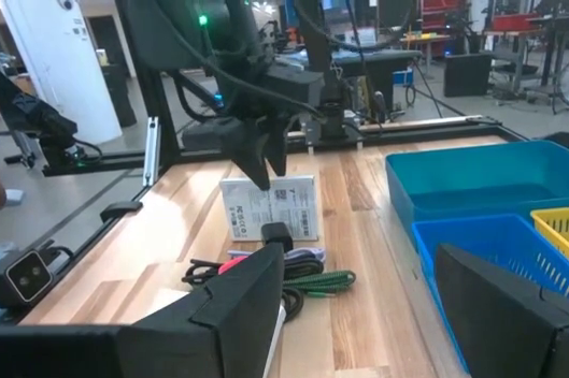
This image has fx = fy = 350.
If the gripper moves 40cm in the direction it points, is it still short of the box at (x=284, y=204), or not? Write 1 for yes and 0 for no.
0
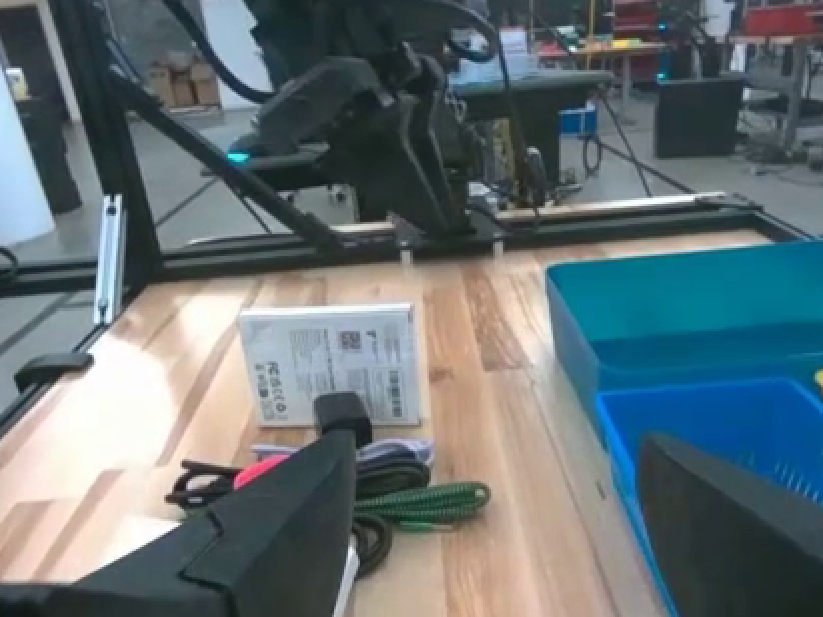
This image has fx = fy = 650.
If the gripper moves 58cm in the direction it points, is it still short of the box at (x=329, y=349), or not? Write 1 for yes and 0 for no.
0
